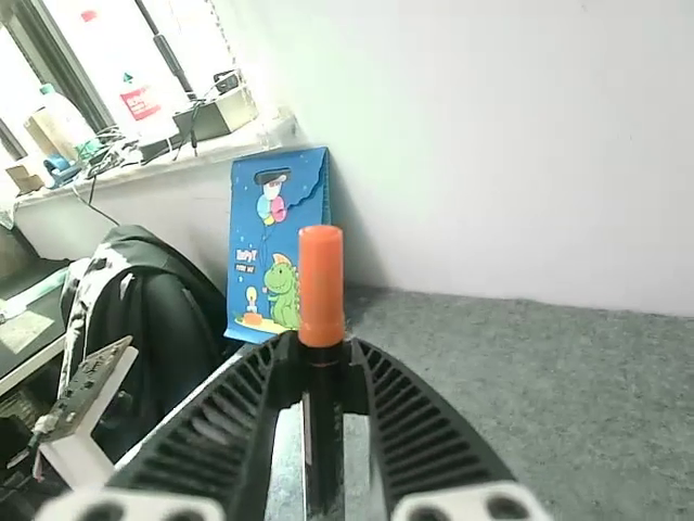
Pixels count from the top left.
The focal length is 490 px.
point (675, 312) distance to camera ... 46.5 cm
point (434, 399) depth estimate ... 10.1 cm
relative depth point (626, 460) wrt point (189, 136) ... -46.3 cm
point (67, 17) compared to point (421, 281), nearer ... Point (421, 281)
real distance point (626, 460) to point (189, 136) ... 76.1 cm
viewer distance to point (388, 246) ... 66.1 cm
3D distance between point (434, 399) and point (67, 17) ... 166.6 cm
